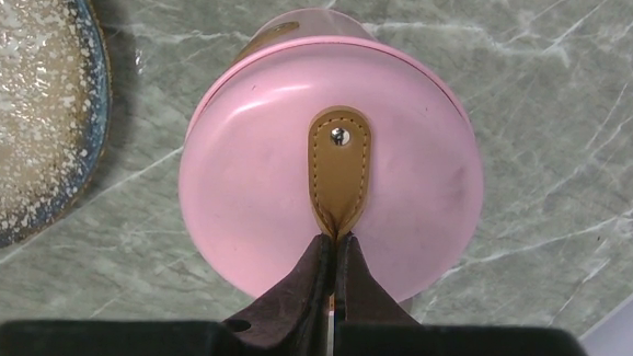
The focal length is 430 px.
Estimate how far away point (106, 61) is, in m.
0.25
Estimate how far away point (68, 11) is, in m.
0.24
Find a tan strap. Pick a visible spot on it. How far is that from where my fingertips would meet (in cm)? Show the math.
Where the fingertips would meet: pixel (335, 244), depth ≈ 14.9 cm
Tan strap: pixel (340, 165), depth ≈ 13.4 cm
Forward = object depth - fingertip depth = 13.4 - 14.9 = -1.5 cm
Right of the fingertips ≈ 0.2 cm
Down from the fingertips ≈ -2.6 cm
Total distance = √(forward² + right² + down²) = √((-1.5)² + 0.2² + (-2.6)²) = 3.0 cm
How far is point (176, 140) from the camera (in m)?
0.30
